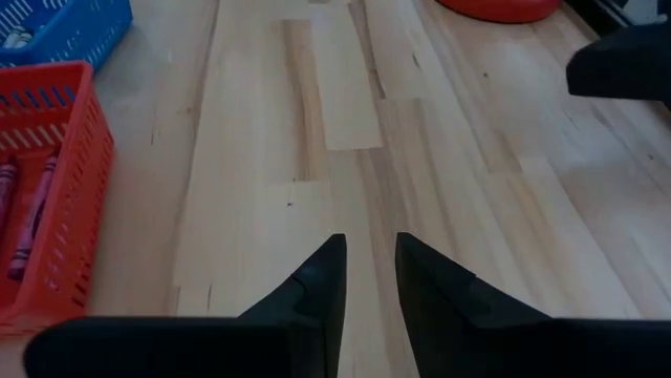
Prompt: gap between jaw tips and the magenta crayon located at x=22, y=247?
Response: It's 19.6 cm.

Prompt: gap between jaw tips and the orange basket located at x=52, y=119?
Response: It's 23.0 cm.

